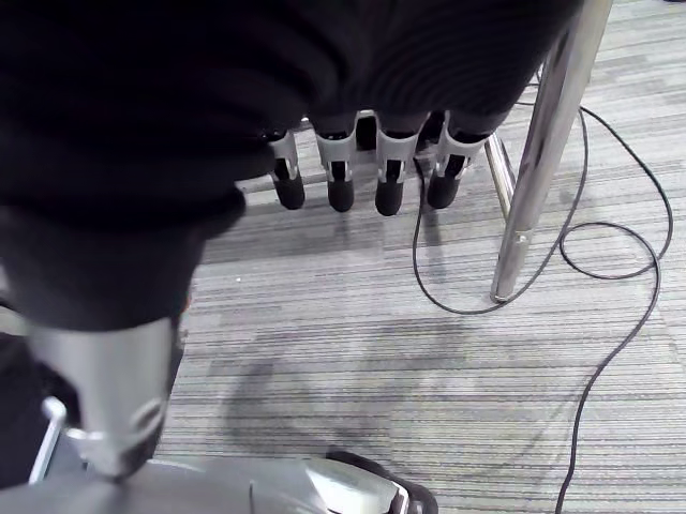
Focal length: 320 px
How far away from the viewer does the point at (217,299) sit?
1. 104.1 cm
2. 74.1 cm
2
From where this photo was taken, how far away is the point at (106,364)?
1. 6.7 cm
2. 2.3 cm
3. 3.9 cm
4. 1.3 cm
1
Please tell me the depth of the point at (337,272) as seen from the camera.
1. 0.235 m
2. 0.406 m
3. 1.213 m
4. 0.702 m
4
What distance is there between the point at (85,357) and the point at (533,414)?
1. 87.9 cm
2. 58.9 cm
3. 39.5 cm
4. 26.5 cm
2
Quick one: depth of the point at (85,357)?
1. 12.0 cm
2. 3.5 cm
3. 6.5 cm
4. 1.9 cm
3
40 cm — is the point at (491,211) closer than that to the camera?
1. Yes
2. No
2
